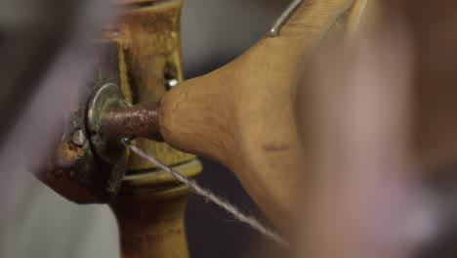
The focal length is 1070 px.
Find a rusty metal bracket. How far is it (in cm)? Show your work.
Location: (79, 146)
Opposite edges: (73, 200), (108, 40)
Apparent size = sqrt((108 - 73)**2 + (200 - 40)**2) = 164 px
Real size ~ 7.5 cm
Distance = focal length * real size / apparent size = 1070 * 7.5 / 164 = 48.9 cm
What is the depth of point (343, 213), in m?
0.356
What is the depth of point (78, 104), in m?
0.479
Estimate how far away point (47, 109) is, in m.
0.476
